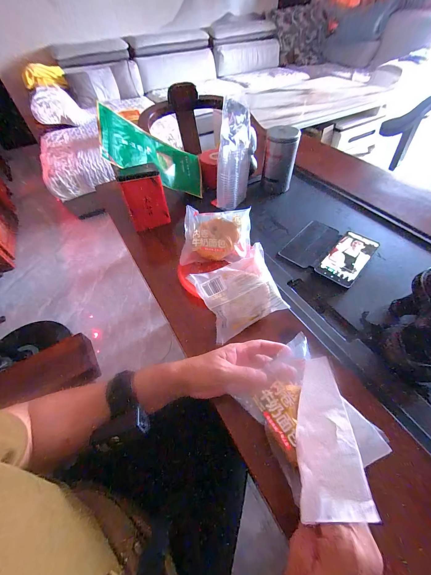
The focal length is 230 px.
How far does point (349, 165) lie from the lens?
2.349ft

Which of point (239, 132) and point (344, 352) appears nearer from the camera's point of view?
point (344, 352)

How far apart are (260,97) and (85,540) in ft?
8.596

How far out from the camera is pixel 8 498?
0.647 feet

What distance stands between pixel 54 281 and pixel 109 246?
403 millimetres

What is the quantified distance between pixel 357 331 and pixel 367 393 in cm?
10.7

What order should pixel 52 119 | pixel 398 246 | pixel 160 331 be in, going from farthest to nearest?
pixel 52 119 → pixel 160 331 → pixel 398 246

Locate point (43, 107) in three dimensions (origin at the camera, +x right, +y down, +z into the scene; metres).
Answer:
(-1.473, -1.545, 1.994)

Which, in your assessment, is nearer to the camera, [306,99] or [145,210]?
[145,210]

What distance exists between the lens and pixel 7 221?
1786 mm

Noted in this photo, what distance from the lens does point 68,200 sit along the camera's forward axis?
1.666m

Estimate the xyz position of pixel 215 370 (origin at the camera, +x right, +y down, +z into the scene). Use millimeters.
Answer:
(0, 108, 300)

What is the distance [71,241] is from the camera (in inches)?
65.29

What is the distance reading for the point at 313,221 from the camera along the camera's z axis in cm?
59.1

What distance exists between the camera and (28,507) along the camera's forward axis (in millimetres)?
204

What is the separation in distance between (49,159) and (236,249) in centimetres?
186.0

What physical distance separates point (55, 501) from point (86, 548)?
5.1 cm

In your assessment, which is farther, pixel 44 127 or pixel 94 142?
pixel 44 127

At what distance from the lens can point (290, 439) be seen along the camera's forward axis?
26.0 centimetres

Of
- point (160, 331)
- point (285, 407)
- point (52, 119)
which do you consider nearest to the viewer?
point (285, 407)

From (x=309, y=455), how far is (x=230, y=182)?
1.904 ft

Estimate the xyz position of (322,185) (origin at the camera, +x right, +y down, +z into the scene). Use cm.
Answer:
(32.1, -30.6, 69.7)

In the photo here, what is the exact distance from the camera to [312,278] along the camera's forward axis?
485 millimetres
